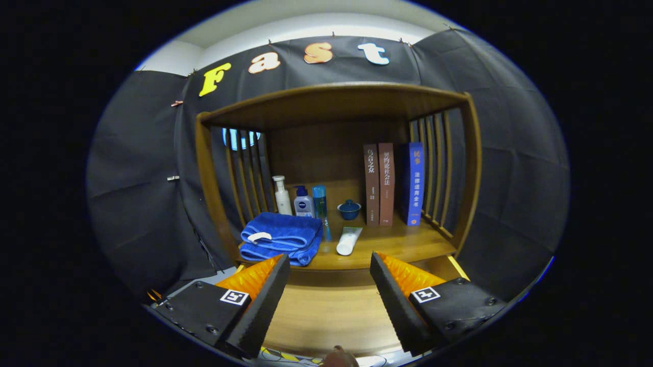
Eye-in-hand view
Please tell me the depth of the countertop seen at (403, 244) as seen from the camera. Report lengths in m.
It's 0.359 m away.
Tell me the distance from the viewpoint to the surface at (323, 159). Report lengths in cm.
Close to 60.0 cm.
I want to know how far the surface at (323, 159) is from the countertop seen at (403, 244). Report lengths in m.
About 0.422 m.
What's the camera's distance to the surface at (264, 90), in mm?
Depth: 847 mm.
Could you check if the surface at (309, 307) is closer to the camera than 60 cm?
Yes
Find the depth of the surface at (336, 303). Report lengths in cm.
Estimated at 31.6 cm.
